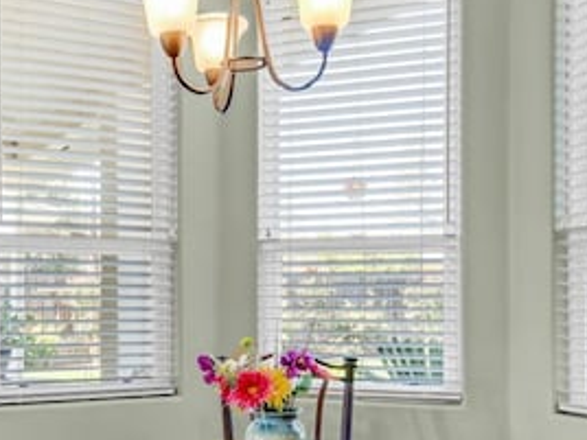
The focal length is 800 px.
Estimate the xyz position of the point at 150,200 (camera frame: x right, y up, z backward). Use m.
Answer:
(-0.57, 0.08, -3.12)

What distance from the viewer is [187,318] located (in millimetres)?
3111

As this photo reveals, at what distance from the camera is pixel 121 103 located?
3082 mm

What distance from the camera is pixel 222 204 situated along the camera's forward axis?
325cm

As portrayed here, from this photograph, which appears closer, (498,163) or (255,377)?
(255,377)

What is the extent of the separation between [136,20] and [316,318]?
1359 millimetres

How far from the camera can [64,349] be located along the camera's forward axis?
2.86 meters

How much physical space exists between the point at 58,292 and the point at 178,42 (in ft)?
4.16

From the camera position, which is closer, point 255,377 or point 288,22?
point 255,377

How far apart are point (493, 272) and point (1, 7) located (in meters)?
2.01

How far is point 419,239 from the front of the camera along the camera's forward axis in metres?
3.10

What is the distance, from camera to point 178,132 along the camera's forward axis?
3206 millimetres

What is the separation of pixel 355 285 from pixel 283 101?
790 mm

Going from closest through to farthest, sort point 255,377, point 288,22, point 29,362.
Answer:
1. point 255,377
2. point 29,362
3. point 288,22

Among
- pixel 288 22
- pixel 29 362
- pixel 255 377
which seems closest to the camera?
pixel 255 377

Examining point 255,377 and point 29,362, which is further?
point 29,362

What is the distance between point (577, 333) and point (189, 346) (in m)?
1.38

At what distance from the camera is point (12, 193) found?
2.80 meters

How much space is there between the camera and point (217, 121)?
3277 millimetres

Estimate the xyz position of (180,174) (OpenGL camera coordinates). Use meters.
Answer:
(-0.46, 0.18, -3.19)

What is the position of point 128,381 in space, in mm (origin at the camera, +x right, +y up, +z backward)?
(-643, -630, -3000)

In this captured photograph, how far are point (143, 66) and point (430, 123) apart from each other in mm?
1118

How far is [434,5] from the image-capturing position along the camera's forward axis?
3171 millimetres
